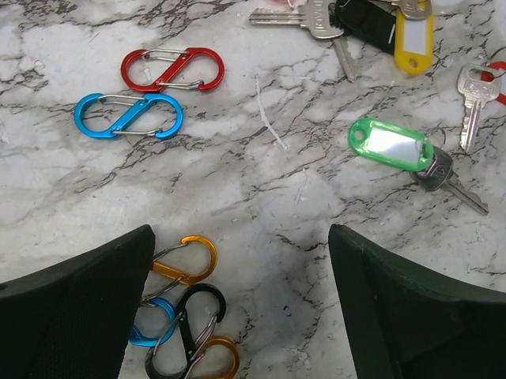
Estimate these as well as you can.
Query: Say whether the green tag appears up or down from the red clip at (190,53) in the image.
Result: down
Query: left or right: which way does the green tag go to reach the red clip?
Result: left
